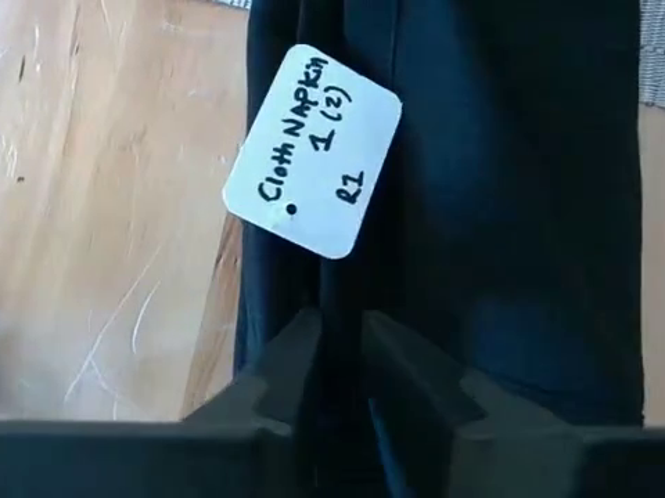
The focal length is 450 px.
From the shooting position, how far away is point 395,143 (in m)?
0.133

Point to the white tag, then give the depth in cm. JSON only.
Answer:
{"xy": [313, 152], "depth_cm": 11.6}

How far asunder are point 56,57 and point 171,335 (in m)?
0.095

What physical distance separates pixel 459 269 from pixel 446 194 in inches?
0.87

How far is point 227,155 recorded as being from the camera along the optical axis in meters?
0.140

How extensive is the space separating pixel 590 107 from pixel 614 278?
5.4 cm

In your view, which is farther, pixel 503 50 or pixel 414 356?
pixel 503 50

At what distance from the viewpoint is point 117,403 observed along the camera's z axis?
0.433 ft

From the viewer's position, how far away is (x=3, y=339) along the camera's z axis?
0.422 feet

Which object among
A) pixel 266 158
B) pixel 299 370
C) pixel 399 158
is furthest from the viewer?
pixel 399 158

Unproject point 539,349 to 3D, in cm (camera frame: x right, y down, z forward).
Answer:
(6.0, 2.9, 13.4)

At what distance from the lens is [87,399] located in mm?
131

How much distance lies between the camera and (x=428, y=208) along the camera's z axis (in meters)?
0.133

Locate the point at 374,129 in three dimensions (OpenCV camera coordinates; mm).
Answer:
(11, -33, 124)

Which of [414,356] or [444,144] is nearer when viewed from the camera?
[414,356]

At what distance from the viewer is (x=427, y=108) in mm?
135

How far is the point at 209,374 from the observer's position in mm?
136

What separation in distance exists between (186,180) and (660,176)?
156 millimetres
